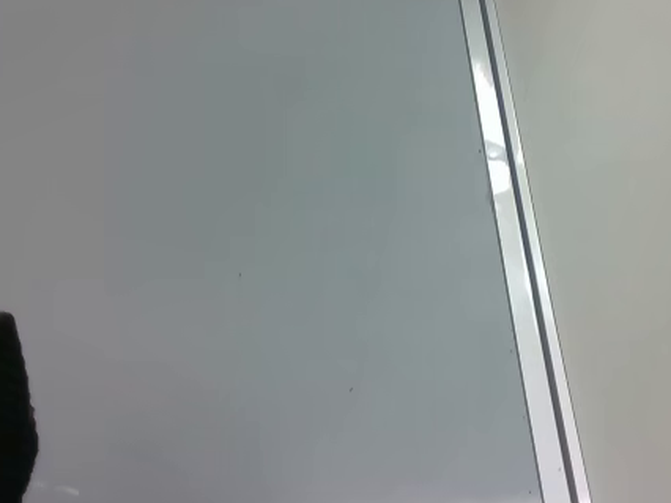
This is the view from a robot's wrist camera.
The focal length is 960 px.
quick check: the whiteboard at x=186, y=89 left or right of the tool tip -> left
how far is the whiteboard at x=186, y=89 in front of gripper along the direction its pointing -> 368 mm
